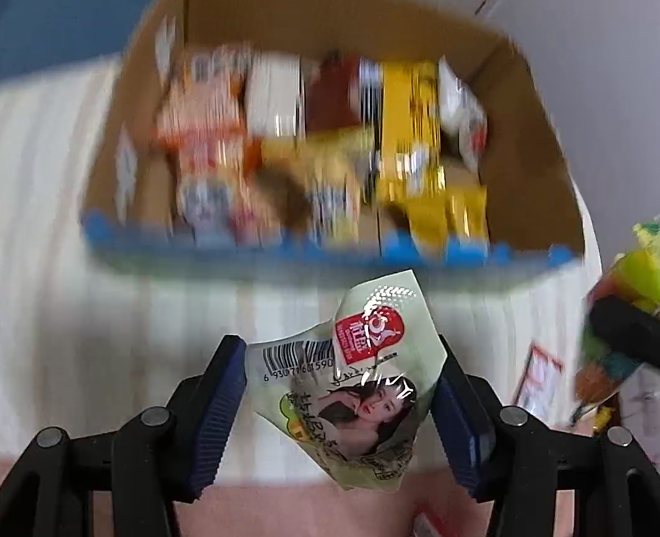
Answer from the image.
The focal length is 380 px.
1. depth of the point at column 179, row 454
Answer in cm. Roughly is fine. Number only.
7
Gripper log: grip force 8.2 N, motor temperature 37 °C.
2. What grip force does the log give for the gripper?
The log gives a grip force of 8.2 N.
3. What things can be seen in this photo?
An open cardboard box with several packets in it, a packet held in a black gripper, a few more packets at the right, and a striped cloth.
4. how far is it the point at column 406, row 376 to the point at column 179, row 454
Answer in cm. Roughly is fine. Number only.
6
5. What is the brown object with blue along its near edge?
An open cardboard box
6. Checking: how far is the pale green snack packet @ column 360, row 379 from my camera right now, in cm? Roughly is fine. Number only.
10
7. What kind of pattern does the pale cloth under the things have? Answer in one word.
Striped
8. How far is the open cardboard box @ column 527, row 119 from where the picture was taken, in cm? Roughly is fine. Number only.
30
